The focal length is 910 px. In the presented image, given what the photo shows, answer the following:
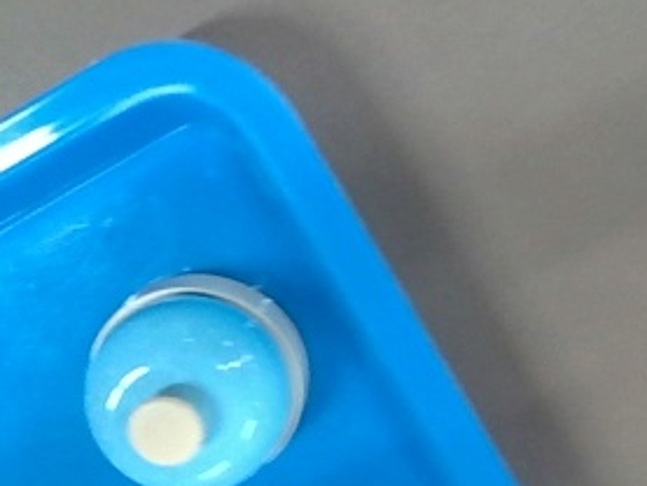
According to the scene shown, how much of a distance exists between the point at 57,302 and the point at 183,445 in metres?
0.070

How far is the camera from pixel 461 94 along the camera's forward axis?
260mm

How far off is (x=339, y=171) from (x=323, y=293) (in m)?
0.038

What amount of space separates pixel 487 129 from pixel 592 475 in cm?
11.8

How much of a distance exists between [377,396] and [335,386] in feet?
0.044

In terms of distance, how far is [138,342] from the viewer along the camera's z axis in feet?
0.849

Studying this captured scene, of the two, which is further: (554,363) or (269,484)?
(269,484)

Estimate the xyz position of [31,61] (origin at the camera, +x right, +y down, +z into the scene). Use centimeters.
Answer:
(-8.3, -5.2, 27.5)

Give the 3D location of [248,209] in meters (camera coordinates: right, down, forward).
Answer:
(-0.021, -0.010, 0.277)

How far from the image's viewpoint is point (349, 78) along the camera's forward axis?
26.3cm

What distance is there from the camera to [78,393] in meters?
0.299

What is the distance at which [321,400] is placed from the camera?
290mm

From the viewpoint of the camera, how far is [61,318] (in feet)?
0.961

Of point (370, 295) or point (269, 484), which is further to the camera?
point (269, 484)

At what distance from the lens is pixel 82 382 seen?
0.298 metres

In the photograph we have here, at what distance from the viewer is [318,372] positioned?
0.943 ft

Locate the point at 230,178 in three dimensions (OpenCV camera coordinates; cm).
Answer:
(-2.7, -1.9, 27.5)

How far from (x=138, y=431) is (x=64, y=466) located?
0.226ft

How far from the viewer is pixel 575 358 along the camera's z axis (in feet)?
0.903

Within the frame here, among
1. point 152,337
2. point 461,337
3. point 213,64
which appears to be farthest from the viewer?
point 461,337

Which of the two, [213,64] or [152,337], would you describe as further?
[152,337]

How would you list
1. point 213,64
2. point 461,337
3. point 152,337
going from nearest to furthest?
point 213,64 → point 152,337 → point 461,337

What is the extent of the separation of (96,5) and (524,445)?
0.185m
